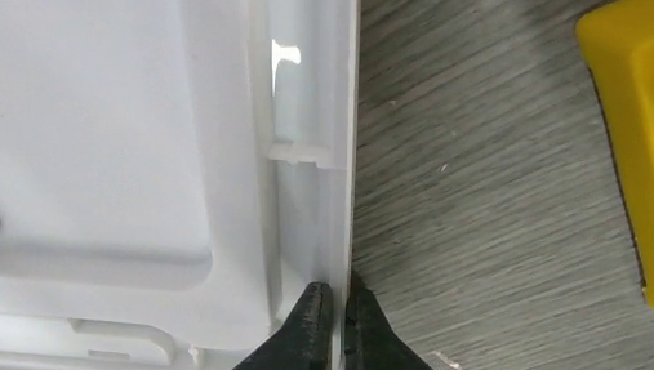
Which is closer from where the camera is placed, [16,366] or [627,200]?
[627,200]

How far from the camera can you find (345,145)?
0.409ft

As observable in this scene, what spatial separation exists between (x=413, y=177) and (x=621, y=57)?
1.93 inches

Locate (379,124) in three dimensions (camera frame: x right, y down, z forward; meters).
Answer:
(0.012, -0.013, 0.124)

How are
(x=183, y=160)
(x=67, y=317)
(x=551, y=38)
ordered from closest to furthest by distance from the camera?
(x=551, y=38), (x=183, y=160), (x=67, y=317)

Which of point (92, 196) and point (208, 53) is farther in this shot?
point (92, 196)

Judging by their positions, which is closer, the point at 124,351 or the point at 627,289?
the point at 627,289

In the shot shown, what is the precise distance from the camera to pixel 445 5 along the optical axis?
0.110 metres

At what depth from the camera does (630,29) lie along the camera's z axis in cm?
9.8

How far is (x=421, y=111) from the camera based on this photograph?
12.1 centimetres

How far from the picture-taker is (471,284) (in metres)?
0.142

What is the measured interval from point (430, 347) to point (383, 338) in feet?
0.197

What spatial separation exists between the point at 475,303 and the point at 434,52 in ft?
0.225

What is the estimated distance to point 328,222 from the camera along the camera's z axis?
0.445 feet

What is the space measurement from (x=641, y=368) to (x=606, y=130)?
0.252 ft

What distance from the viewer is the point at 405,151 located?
12.6 cm

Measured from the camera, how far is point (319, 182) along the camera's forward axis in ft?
0.431

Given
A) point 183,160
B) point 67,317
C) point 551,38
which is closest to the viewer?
point 551,38

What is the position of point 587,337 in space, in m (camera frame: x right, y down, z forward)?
(0.071, 0.042, 0.147)

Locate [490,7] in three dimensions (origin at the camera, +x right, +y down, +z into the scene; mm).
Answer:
(31, -34, 108)

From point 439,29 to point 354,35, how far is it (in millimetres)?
17

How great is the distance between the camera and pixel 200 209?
0.140 m
